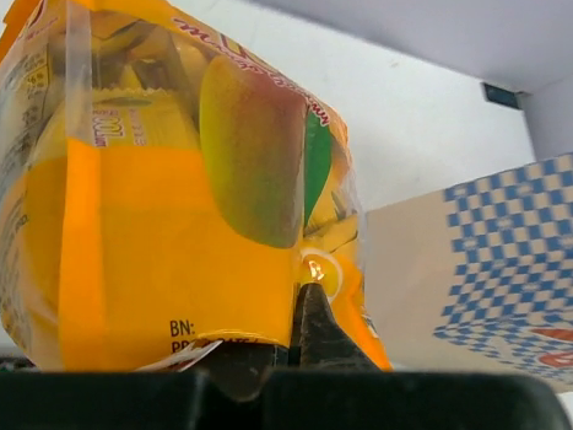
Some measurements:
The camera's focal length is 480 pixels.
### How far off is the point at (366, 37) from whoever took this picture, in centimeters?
61.4 cm.

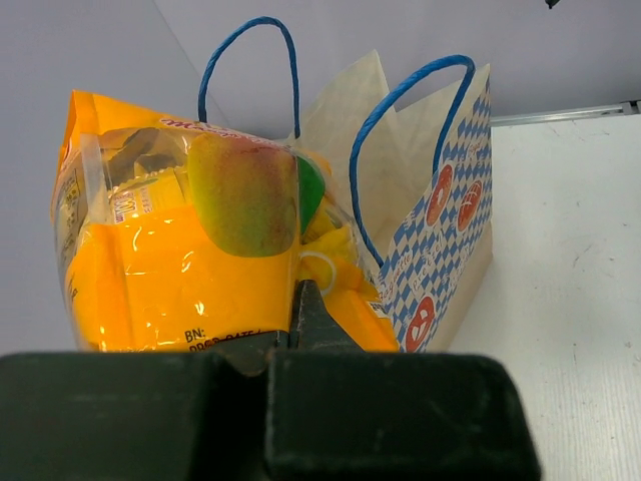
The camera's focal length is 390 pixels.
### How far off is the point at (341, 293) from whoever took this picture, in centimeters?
15.7 cm.

